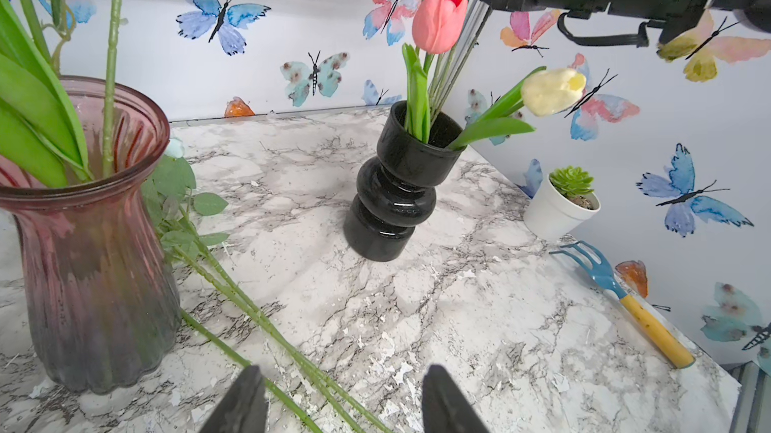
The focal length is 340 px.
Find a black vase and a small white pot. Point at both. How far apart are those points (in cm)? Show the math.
Black vase: pixel (399, 178), depth ≈ 39.0 cm
Small white pot: pixel (551, 216), depth ≈ 57.7 cm
Gap across the image ≈ 29.6 cm
Depth gap = 57.7 − 39.0 = 18.7 cm
Total distance = √(gap across the image² + depth gap²) = √(29.6² + 18.7²) = 35.0 cm
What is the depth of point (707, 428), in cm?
42.6
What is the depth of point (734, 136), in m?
0.512
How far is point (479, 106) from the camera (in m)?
0.828
